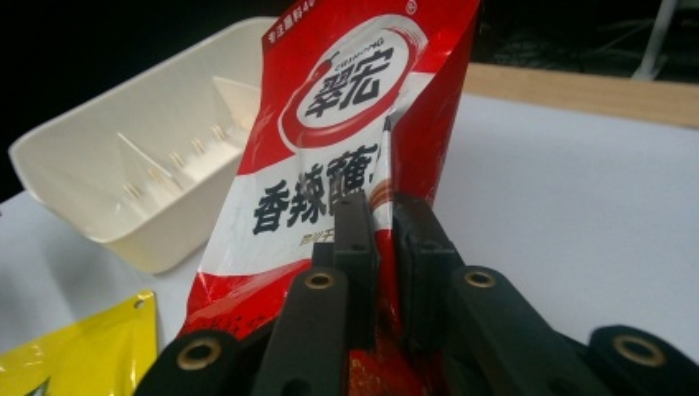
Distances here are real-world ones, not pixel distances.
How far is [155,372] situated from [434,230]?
0.061 meters

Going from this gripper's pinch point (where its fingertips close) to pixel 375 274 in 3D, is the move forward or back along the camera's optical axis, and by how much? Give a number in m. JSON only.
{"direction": "back", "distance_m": 0.035}

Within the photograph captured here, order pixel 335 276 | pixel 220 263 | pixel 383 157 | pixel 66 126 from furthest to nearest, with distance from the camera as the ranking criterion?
pixel 66 126, pixel 220 263, pixel 383 157, pixel 335 276

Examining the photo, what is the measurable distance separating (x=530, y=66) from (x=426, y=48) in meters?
1.606

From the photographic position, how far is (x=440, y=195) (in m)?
0.253

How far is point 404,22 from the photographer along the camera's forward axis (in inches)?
6.66

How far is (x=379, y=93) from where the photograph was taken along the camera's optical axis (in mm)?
160

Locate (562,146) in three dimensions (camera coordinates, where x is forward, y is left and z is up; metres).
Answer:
(0.259, -0.156, 0.038)

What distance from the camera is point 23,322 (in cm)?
25.9

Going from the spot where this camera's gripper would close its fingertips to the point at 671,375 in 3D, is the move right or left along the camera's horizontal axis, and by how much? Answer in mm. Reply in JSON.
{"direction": "right", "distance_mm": 36}

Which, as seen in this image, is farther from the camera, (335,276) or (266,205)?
(266,205)

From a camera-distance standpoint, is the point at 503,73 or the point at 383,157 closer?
the point at 383,157

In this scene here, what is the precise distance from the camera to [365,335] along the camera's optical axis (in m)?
0.079

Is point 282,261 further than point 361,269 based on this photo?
Yes

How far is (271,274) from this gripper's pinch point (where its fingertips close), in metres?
0.064

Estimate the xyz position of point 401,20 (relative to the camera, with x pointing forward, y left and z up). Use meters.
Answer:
(0.171, -0.025, 0.085)

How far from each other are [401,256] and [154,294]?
0.738 feet

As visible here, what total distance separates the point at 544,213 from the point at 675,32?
1.562 metres

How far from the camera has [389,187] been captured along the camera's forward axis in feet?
0.332

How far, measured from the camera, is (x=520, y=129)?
11.16 inches

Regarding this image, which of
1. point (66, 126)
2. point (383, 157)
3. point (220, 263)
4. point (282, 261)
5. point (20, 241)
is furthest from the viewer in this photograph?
point (20, 241)

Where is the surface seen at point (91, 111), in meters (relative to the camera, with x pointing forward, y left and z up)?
(0.296, 0.215, 0.072)

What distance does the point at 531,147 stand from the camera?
0.873 feet

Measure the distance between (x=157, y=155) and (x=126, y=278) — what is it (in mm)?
123

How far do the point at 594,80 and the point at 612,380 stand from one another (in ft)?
1.206

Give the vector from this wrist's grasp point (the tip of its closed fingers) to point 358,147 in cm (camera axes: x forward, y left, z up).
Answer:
(3.5, 0.5, 2.7)

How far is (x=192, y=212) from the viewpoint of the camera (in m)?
0.246
